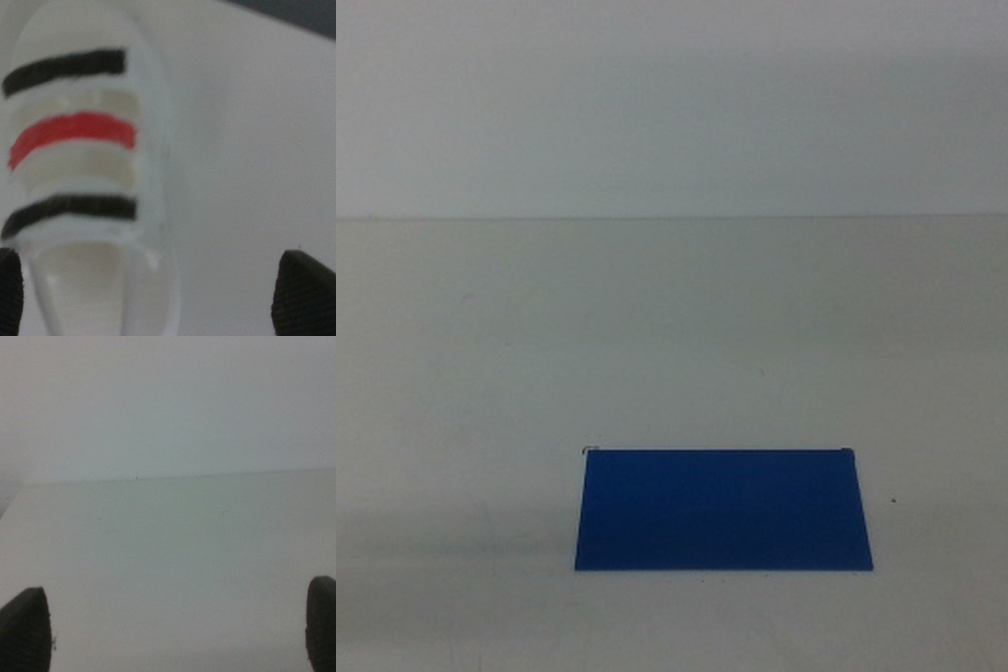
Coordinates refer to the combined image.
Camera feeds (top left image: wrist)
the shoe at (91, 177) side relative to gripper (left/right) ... Left
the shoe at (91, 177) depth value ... 131 mm
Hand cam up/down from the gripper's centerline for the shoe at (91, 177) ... Up
